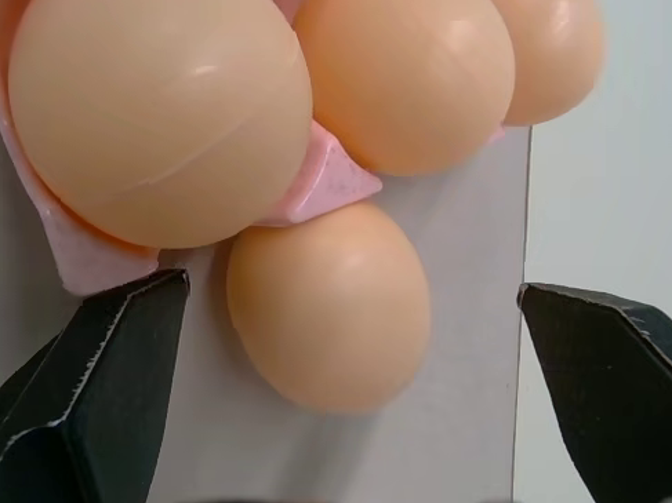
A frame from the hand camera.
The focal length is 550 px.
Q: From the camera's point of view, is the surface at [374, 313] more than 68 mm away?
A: yes
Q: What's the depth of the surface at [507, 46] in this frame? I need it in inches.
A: approx. 4.1 in
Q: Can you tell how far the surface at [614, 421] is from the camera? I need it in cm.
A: approx. 7.4 cm
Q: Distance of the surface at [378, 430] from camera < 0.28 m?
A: yes
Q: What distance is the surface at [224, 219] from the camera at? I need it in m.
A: approx. 0.072 m
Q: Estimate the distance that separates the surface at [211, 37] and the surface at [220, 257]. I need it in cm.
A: approx. 5.6 cm
